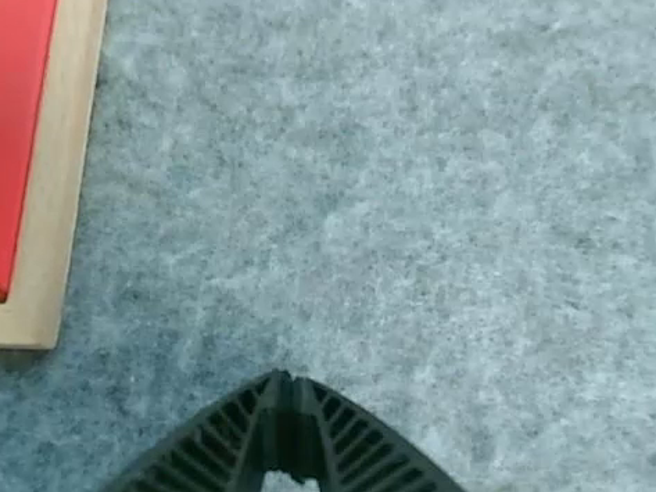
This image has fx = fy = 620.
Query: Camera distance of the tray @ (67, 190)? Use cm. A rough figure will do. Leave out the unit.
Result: 15
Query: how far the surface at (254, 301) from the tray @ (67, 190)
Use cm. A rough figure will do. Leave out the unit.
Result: 5
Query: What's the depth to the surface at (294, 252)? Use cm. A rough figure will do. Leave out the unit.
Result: 16
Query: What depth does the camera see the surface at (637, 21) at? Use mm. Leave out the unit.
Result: 183
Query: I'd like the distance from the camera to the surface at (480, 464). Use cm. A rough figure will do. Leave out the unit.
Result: 14
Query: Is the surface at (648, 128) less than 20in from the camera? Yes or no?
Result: yes
